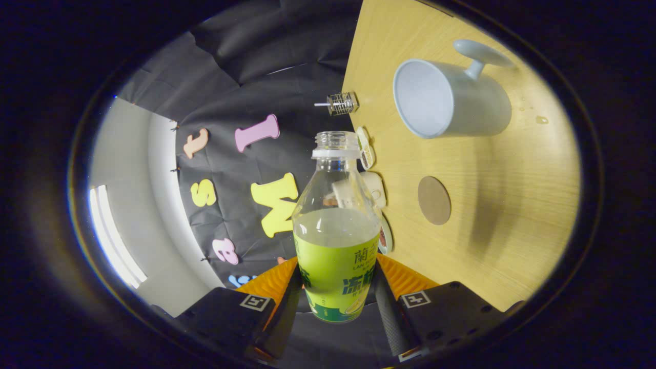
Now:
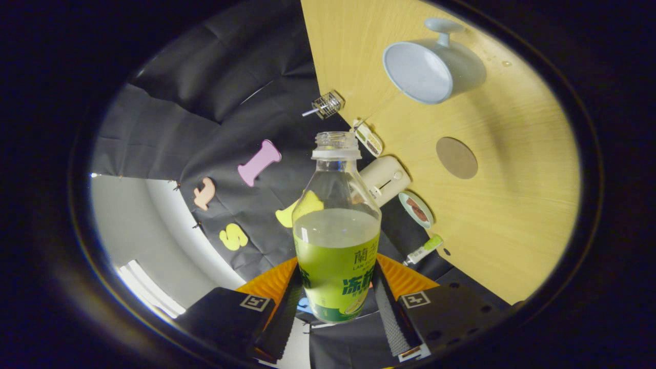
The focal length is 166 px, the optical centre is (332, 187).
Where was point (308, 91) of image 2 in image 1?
[331, 84]
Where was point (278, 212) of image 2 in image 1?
[254, 185]
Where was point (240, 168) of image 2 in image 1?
[237, 131]
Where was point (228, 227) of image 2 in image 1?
[202, 181]
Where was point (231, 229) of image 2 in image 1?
[205, 185]
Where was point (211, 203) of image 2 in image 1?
[198, 153]
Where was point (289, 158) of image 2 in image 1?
[285, 138]
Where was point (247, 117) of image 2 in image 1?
[267, 88]
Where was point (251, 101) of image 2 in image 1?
[279, 74]
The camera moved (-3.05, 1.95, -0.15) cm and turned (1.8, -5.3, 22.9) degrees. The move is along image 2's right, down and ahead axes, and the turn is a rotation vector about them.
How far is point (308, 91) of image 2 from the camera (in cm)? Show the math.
Same point in image 1: (331, 84)
Lens distortion: too large to triangulate
Depth ≈ 70.4 cm
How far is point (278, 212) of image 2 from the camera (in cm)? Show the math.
Same point in image 1: (254, 185)
Lens distortion: too large to triangulate
Depth ≈ 83.2 cm
